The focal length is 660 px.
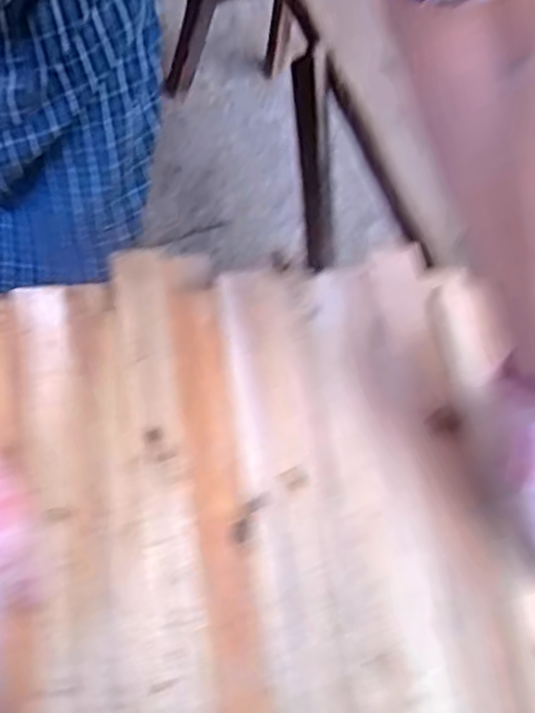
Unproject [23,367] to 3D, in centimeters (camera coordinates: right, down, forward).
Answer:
(-19.2, 0.8, 49.2)

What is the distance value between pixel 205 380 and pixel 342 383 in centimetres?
10.6

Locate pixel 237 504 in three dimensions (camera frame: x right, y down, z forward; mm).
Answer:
(-24, 110, 480)

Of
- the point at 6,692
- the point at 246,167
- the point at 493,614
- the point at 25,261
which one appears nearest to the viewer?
the point at 6,692

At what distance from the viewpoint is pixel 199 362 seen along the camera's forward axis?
517 millimetres

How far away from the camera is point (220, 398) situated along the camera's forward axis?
1.667ft

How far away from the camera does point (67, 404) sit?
0.488 m

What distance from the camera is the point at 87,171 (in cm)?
61.0

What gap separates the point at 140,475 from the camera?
0.474 meters

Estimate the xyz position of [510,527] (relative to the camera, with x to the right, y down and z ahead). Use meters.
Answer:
(0.164, 0.123, 0.502)

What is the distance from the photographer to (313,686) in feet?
1.428

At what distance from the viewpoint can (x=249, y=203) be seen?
4.406 feet

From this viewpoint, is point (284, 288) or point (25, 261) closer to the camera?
point (284, 288)

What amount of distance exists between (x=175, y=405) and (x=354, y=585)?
0.180m

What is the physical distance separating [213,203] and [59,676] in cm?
106.3

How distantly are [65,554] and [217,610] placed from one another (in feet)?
0.370

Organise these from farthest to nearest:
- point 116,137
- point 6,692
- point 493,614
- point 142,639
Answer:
1. point 116,137
2. point 493,614
3. point 142,639
4. point 6,692

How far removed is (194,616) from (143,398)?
0.164 m

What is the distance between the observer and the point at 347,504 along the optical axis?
48.8 cm

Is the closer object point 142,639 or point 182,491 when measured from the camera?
point 142,639

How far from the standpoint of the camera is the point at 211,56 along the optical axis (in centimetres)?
143.4

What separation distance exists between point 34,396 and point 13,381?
0.070 feet

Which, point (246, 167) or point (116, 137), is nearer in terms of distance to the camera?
point (116, 137)
